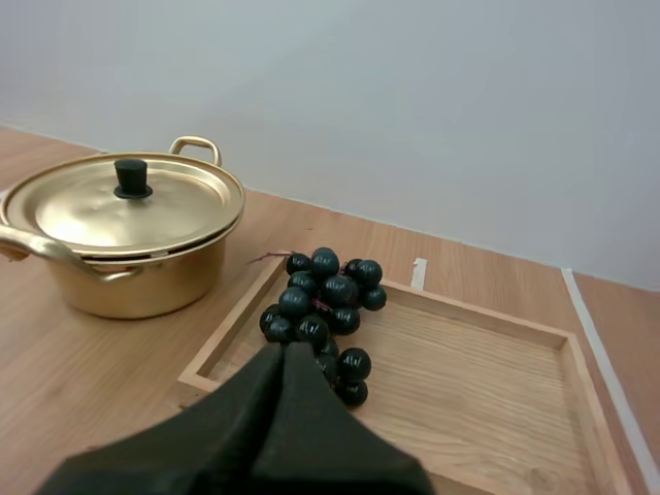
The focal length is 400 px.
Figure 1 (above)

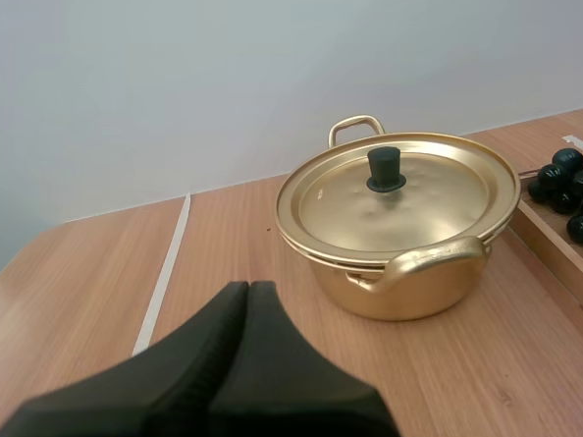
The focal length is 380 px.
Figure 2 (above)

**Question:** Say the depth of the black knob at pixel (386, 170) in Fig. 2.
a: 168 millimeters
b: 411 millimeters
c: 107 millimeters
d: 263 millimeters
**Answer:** d

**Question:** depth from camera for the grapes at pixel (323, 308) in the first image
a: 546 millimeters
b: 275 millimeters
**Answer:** b

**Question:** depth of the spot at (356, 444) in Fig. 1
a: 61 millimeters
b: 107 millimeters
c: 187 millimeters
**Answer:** a

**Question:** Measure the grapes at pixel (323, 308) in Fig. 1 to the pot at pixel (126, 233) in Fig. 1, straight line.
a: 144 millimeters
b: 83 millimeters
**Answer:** a

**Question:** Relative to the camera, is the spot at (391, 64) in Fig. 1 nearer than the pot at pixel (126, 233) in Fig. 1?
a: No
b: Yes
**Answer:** a

